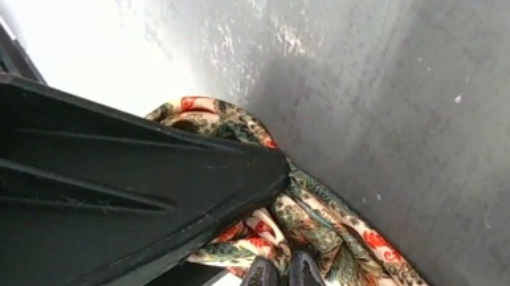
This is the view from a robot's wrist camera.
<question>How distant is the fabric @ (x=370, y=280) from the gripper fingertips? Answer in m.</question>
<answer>Around 0.027 meters.</answer>
